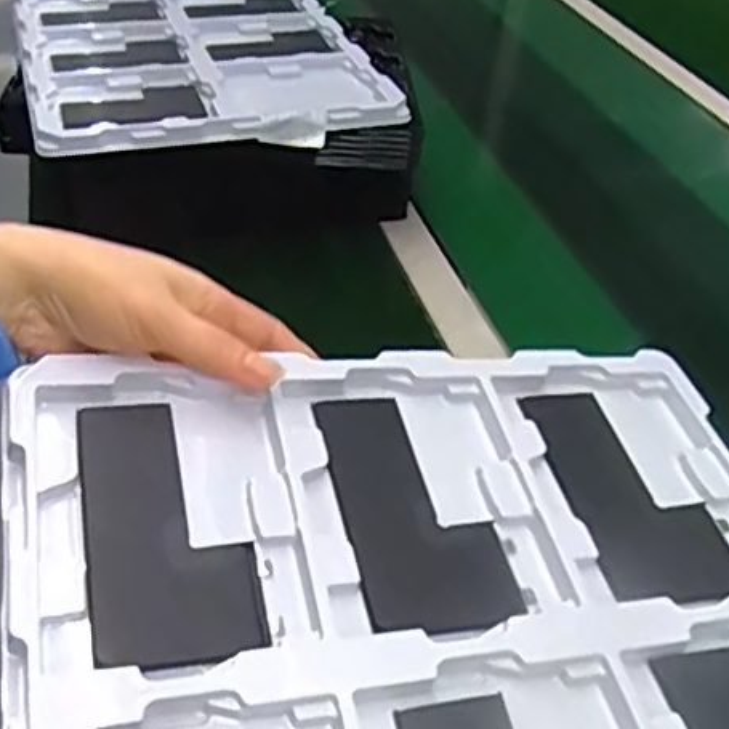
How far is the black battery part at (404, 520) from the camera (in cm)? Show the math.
Endpoints: (385, 398), (451, 632)
Physical size ~ 9.8 cm
Apparent size = sqrt((451 - 385)**2 + (632 - 398)**2) = 243 px
Focal length ~ 920 px
Depth = focal length * physical size / apparent size = 920 * 9.8 / 243 = 37.1 cm
